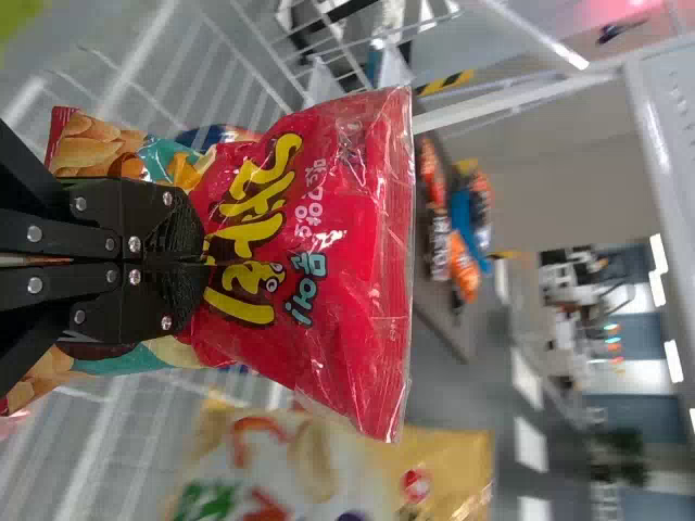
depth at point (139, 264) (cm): 12.4
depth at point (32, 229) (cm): 9.2
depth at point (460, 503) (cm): 23.4
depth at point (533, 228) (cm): 213.0
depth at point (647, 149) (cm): 33.8
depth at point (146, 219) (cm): 12.4
